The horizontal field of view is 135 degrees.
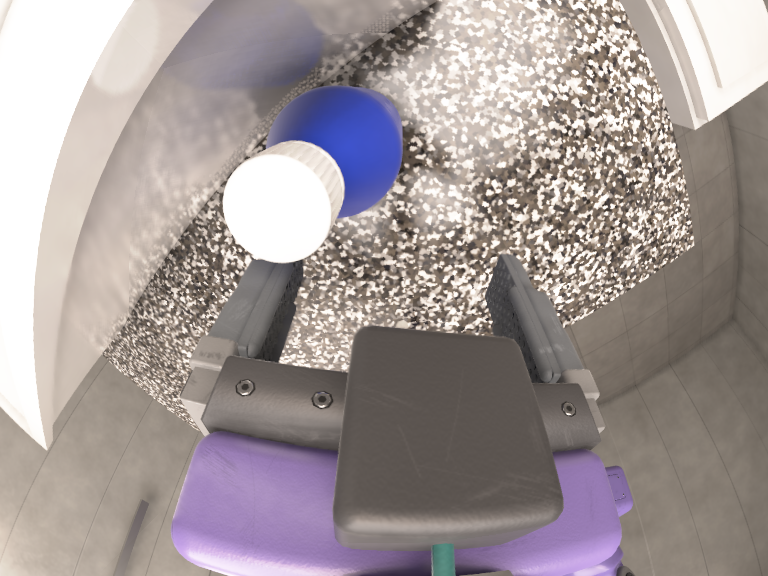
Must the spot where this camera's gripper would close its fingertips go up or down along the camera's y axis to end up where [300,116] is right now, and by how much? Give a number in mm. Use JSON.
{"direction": "up", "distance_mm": 55}

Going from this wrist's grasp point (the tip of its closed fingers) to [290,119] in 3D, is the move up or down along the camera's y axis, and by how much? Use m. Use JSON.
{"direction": "up", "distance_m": 0.055}

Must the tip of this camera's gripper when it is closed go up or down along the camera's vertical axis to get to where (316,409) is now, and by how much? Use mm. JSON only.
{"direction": "down", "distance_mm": 37}

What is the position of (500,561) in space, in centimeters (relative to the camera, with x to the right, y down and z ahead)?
(2.1, 4.9, 4.1)

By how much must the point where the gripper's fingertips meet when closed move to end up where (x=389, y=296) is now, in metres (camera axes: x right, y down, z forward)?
(-0.002, 0.020, 0.159)

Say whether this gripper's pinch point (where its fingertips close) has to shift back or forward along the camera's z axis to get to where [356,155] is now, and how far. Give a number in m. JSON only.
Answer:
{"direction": "back", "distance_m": 0.047}

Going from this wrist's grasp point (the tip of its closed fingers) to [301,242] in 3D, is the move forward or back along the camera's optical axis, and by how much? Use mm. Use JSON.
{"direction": "back", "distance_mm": 72}

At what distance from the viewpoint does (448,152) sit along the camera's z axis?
23.6 cm

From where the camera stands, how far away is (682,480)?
3.488 ft

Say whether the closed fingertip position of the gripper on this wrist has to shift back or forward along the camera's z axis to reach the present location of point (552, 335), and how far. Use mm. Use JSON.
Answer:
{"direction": "back", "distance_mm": 52}

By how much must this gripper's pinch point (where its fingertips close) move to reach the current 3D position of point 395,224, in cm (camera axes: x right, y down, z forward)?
(0.2, -4.3, 11.6)

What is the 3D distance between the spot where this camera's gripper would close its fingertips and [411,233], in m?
0.126

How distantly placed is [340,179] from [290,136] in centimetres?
2.9

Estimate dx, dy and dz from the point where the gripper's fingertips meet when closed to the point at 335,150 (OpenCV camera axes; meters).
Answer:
(-0.024, -0.035, -0.055)

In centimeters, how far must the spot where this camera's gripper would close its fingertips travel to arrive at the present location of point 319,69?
13.1

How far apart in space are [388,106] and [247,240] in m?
0.118

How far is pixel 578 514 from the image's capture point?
47mm

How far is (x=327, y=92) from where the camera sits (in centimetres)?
12.2

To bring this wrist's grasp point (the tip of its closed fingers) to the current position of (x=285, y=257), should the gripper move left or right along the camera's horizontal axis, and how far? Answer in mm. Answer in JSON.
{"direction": "left", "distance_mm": 36}

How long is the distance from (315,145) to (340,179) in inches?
0.52
